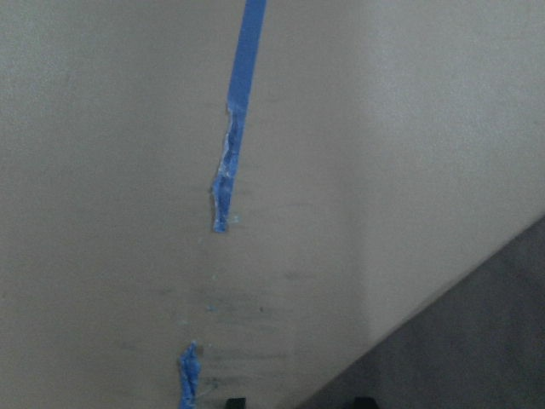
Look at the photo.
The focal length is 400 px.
Query: hey which is further back, pixel (x=438, y=101) or pixel (x=140, y=350)
Result: pixel (x=438, y=101)
Query: hey which is further back, pixel (x=109, y=71) or pixel (x=517, y=329)
Result: pixel (x=109, y=71)
Query: How far is pixel (x=514, y=85) from where the picture was taken in inches?
Result: 7.3
